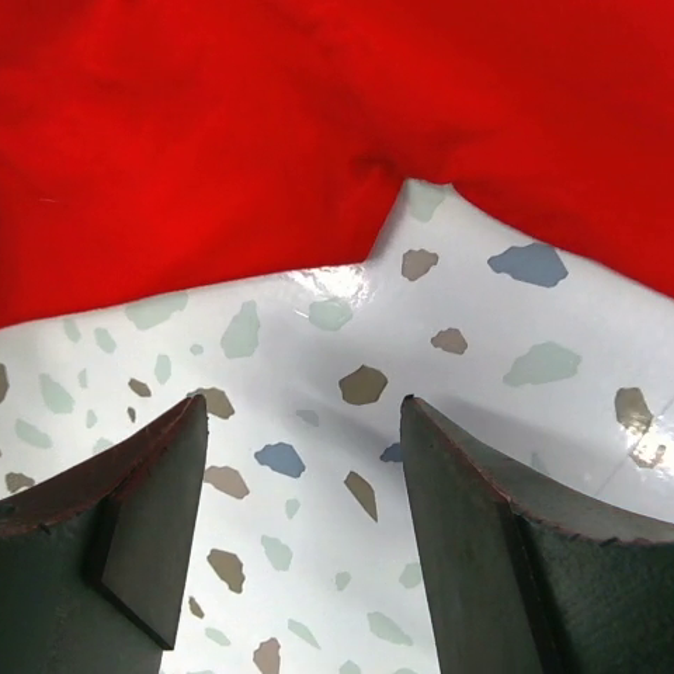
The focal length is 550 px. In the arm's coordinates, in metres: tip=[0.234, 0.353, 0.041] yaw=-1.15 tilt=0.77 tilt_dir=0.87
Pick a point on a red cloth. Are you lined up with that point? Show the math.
Red cloth: at (145, 148)
Spot straight below the gripper: (340, 384)
Gap right in the picture ≈ -0.064 m
Gap up in the picture ≈ 0.075 m
Picture right, in the arm's axes = (cos(yaw), sin(yaw)) = (cos(-1.15), sin(-1.15)) = (0.408, -0.913)
Picture up, in the arm's axes = (-sin(yaw), cos(yaw)) = (0.913, 0.408)
Move = gap right × picture right + gap up × picture up = -0.064 × (0.408, -0.913) + 0.075 × (0.913, 0.408) = (0.042, 0.089) m
New position = tip + move = (0.234, 0.353) + (0.042, 0.089) = (0.276, 0.442) m
Length of the move = √(0.042² + 0.089²) = 0.098 m
Lined up (within 0.02 m)? 0.098 ≥ 0.02, so no
